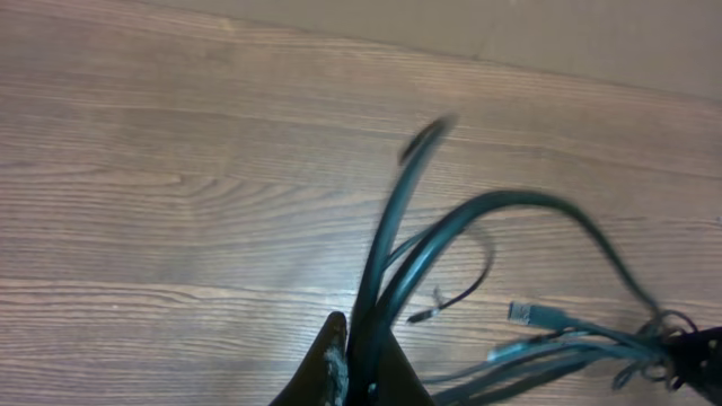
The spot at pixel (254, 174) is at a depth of 43 centimeters.
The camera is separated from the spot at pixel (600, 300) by 47 centimeters.
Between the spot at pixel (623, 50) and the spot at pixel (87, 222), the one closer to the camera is the spot at pixel (87, 222).
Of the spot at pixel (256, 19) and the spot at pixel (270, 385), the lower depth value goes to the spot at pixel (270, 385).
